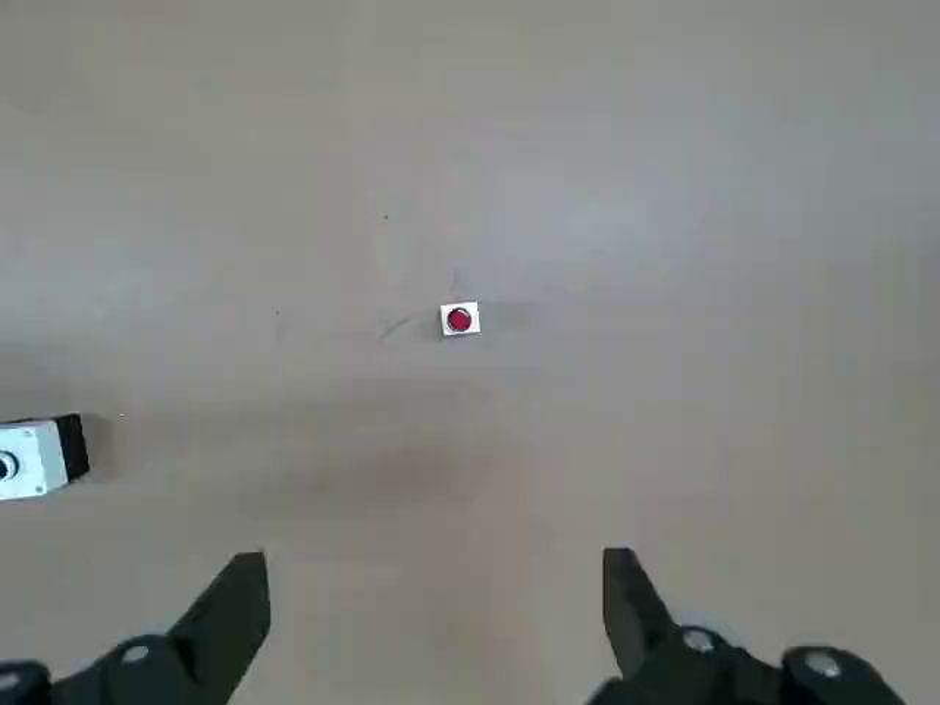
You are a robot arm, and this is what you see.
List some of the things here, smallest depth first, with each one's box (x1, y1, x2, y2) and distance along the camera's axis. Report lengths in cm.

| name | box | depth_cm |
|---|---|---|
| white cube with red dot | [441, 301, 480, 336] | 55.1 |
| white and black box | [0, 414, 90, 501] | 56.5 |

